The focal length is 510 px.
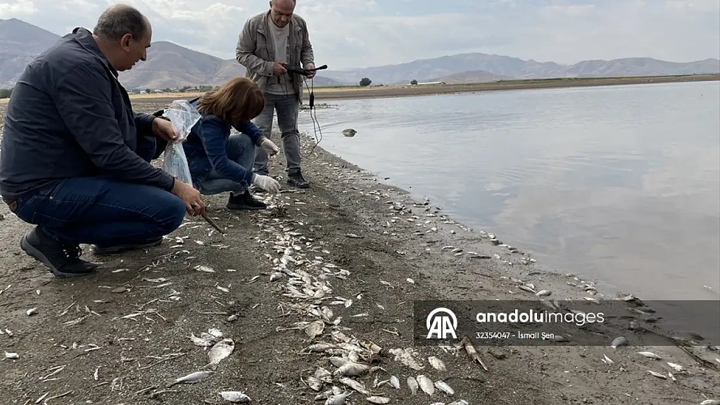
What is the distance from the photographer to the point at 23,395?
2.76 meters

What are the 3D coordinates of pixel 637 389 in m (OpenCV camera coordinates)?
(1.82, 1.23, 3.35)

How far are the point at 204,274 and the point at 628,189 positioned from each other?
28.5ft

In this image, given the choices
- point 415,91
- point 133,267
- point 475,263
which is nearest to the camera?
point 133,267

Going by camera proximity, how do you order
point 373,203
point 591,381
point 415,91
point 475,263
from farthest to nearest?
point 415,91, point 373,203, point 475,263, point 591,381

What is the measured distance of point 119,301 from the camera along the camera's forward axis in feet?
12.5

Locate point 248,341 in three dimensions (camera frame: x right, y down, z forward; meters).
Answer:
(-0.74, 0.92, 3.38)

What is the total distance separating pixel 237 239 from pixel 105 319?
1.95m

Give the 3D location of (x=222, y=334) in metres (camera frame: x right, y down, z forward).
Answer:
(-0.92, 0.88, 3.41)

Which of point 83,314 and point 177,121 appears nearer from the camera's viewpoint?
point 83,314

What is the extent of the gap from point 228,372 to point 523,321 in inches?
98.6

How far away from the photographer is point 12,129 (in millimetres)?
3582

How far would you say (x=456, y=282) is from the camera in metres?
5.11

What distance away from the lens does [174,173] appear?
4.79m

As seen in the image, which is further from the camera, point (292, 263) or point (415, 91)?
point (415, 91)

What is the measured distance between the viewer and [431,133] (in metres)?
19.9

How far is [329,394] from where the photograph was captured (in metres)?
2.88

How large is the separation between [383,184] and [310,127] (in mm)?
12633

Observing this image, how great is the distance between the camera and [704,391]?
343 centimetres

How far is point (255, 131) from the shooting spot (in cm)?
618

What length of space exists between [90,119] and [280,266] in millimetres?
2002

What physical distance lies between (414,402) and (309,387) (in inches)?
23.8
